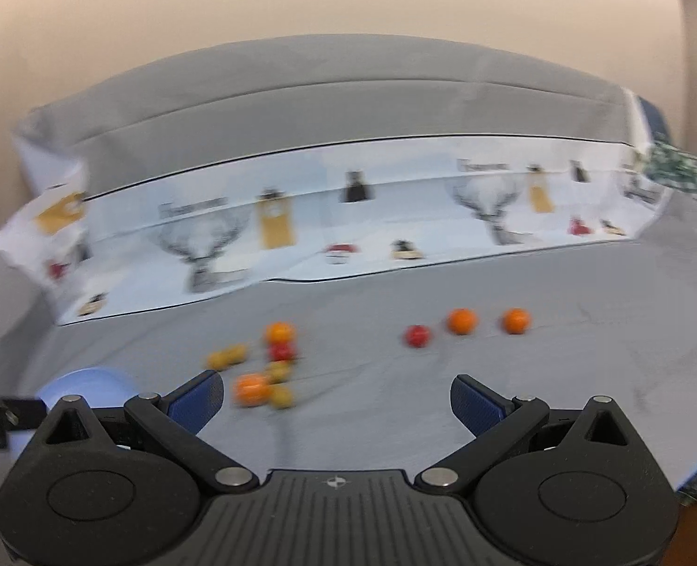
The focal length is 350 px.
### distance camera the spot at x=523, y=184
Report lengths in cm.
I'd estimate 73.1 cm.

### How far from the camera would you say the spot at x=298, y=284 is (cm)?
The depth is 57.3 cm.

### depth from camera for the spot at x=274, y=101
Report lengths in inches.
The depth is 23.4 in.

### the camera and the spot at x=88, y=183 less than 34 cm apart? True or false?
False.

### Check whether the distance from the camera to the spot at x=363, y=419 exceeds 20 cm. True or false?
True.

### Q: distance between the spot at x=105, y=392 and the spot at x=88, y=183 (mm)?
roughly 452 mm

